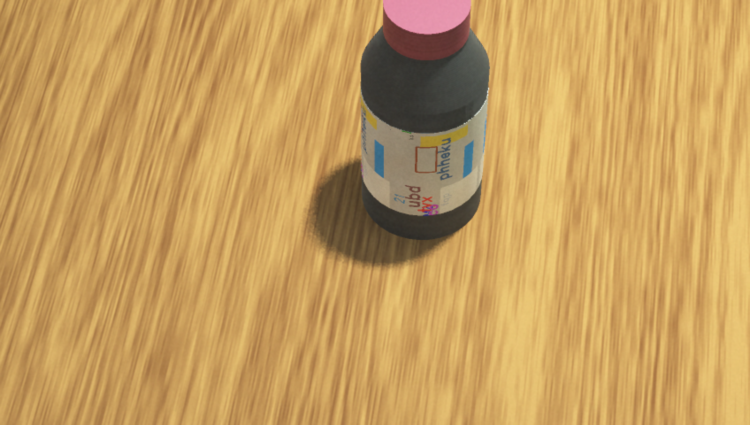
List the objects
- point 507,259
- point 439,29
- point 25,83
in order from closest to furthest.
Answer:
point 439,29 < point 507,259 < point 25,83

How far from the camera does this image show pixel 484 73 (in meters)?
0.663

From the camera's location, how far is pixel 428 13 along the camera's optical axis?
25.23 inches

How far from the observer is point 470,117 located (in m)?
0.666

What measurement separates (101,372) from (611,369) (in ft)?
0.597

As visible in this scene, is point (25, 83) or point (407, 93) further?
point (25, 83)

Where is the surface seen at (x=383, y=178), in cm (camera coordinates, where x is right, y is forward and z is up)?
(0.3, 69.1, 1.2)

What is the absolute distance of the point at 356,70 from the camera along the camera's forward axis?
765mm

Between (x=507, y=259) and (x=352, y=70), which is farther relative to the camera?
(x=352, y=70)

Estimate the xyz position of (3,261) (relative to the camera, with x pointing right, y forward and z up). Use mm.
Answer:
(-139, 706, -18)

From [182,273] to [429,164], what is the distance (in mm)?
102

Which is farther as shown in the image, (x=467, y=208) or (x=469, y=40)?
(x=467, y=208)

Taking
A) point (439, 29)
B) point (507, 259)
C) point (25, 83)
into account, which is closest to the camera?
point (439, 29)

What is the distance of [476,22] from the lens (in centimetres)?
78.1

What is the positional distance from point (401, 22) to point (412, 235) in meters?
0.103

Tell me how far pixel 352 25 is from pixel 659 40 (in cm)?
12.6

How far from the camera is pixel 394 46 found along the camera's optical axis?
2.122ft

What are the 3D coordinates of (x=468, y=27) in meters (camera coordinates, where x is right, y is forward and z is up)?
(0.032, 0.647, 0.063)

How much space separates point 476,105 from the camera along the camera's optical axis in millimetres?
665

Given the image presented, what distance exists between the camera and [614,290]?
0.697 metres

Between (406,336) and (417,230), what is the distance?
0.145 feet

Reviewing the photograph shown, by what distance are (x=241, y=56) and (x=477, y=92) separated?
0.469ft

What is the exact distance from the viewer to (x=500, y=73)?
764 millimetres
